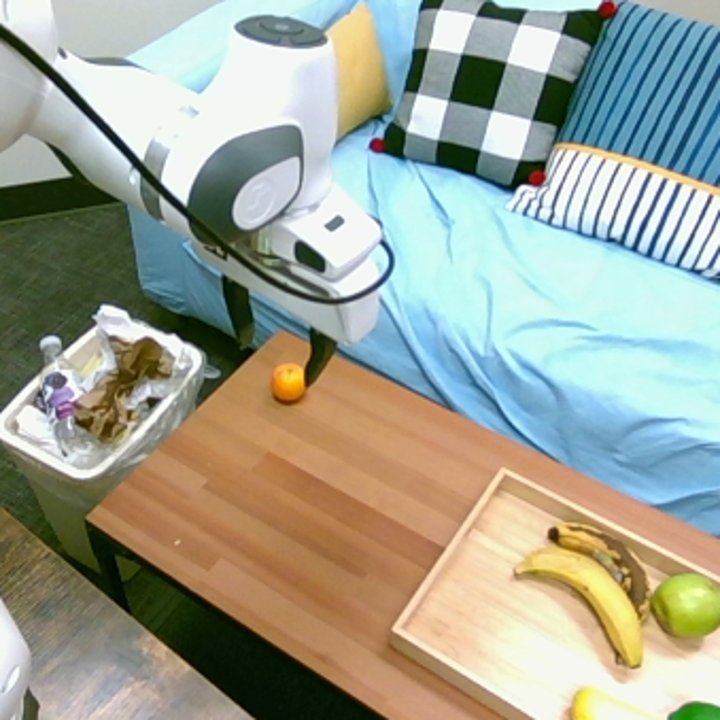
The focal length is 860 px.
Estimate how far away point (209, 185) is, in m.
0.589
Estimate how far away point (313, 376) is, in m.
0.852
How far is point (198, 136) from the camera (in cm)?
59.8
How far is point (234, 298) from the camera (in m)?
0.860
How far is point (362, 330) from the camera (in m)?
0.756
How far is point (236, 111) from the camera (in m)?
0.601
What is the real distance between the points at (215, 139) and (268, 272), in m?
0.207
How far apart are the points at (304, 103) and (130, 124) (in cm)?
12.7
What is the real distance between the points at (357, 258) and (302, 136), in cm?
12.3
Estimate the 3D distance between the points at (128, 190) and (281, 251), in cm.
14.7
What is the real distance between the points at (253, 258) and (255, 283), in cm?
2.9
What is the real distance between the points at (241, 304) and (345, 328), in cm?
14.1
